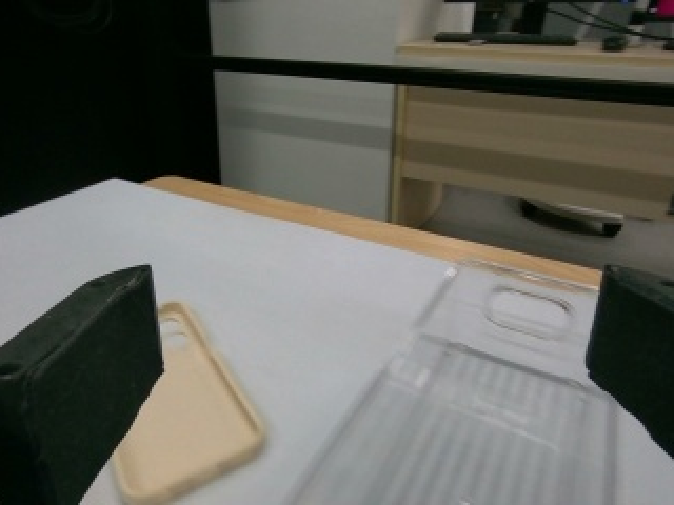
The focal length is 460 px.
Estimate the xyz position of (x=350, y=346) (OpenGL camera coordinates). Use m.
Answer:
(0.010, -0.070, -0.344)

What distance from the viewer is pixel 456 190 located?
233.5 cm

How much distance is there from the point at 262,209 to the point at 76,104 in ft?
3.707

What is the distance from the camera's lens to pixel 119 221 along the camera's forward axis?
540 millimetres

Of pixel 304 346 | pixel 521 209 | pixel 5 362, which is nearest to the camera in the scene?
pixel 5 362

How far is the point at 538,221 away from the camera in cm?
199.9

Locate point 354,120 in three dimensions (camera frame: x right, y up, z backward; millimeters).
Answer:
(61, 454, -1578)

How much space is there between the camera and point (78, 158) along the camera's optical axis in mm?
1458

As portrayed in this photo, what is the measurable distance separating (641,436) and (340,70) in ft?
3.659

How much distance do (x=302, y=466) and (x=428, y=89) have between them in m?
1.372

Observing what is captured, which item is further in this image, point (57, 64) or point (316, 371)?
point (57, 64)

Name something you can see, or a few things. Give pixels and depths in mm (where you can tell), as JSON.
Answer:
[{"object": "tan phone case", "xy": [186, 419], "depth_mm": 279}, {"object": "clear tray", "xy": [487, 400]}]

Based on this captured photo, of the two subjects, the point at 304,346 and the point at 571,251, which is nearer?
the point at 304,346

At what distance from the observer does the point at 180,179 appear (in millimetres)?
733

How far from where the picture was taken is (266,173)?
73.72 inches

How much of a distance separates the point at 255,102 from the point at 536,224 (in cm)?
127.8

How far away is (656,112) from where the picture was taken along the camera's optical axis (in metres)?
1.162

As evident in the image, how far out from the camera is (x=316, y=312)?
382mm
